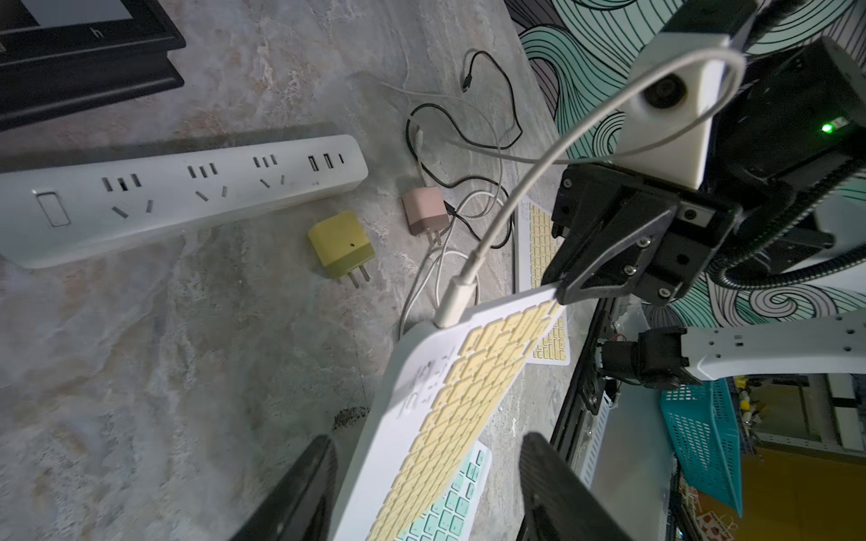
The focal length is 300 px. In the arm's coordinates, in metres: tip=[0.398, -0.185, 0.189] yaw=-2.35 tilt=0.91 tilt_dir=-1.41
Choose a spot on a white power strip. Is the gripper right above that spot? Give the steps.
White power strip: pixel (76, 211)
Where the gripper would land: (378, 427)
Gap right in the image ≈ -0.122 m
Gap up in the image ≈ 0.098 m
Image right, in the arm's axes = (cos(yaw), sin(yaw)) = (cos(-2.35), sin(-2.35)) = (-0.703, -0.711)
Image up, in the arm's axes = (-sin(yaw), cos(yaw)) = (0.711, -0.703)
Move = gap right × image right + gap up × image up = -0.122 × (-0.703, -0.711) + 0.098 × (0.711, -0.703) = (0.155, 0.018) m
Target = tip + move = (0.398, -0.185) + (0.155, 0.018) = (0.553, -0.167) m
Distance to move = √(0.155² + 0.018²) = 0.156 m
Lined up (within 0.02 m)? 0.156 ≥ 0.02, so no
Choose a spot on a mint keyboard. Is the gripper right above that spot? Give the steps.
Mint keyboard: pixel (443, 523)
Where the gripper would land: (378, 427)
Gap right in the image ≈ 0.164 m
Gap up in the image ≈ -0.135 m
Image right, in the arm's axes = (cos(yaw), sin(yaw)) = (cos(-2.35), sin(-2.35)) = (-0.703, -0.711)
Image up, in the arm's axes = (-sin(yaw), cos(yaw)) = (0.711, -0.703)
Move = gap right × image right + gap up × image up = 0.164 × (-0.703, -0.711) + (-0.135) × (0.711, -0.703) = (-0.211, -0.022) m
Target = tip + move = (0.398, -0.185) + (-0.211, -0.022) = (0.187, -0.207) m
Distance to move = √((-0.211)² + (-0.022)²) = 0.212 m
Lined up (within 0.02 m)? 0.212 ≥ 0.02, so no
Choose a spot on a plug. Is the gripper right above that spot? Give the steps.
Plug: pixel (338, 237)
Where the gripper would land: (378, 427)
Gap right in the image ≈ 0.025 m (as if seen from straight overhead; perspective puts the point's pixel left of the landing spot)
Gap up in the image ≈ 0.115 m
Image right, in the arm's axes = (cos(yaw), sin(yaw)) = (cos(-2.35), sin(-2.35)) = (-0.703, -0.711)
Image up, in the arm's axes = (-sin(yaw), cos(yaw)) = (0.711, -0.703)
Move = gap right × image right + gap up × image up = 0.025 × (-0.703, -0.711) + 0.115 × (0.711, -0.703) = (0.064, -0.099) m
Target = tip + move = (0.398, -0.185) + (0.064, -0.099) = (0.462, -0.284) m
Distance to move = √(0.064² + (-0.099)²) = 0.118 m
Lined up (within 0.02 m)? 0.118 ≥ 0.02, so no
